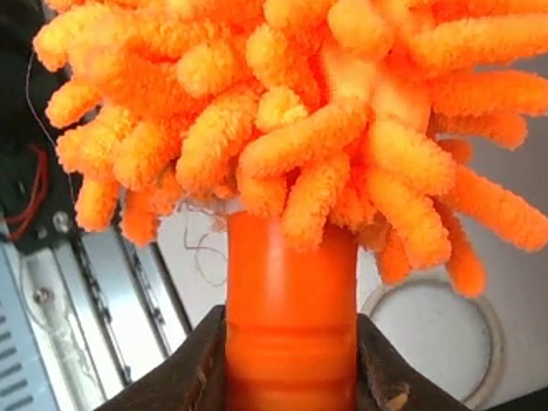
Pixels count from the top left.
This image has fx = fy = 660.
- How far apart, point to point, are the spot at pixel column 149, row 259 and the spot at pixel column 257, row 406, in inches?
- roughly 13.1 in
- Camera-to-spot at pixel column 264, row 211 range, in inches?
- roughly 4.0 in
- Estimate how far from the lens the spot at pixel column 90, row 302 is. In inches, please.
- roughly 16.6 in
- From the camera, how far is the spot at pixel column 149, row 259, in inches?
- roughly 16.9 in
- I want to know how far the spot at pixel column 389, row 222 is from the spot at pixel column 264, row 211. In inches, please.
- roughly 0.9 in
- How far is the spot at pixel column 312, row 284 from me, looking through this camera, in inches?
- roughly 4.3 in
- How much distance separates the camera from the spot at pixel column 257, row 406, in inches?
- roughly 4.2 in
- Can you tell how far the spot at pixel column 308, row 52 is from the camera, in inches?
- roughly 4.0 in
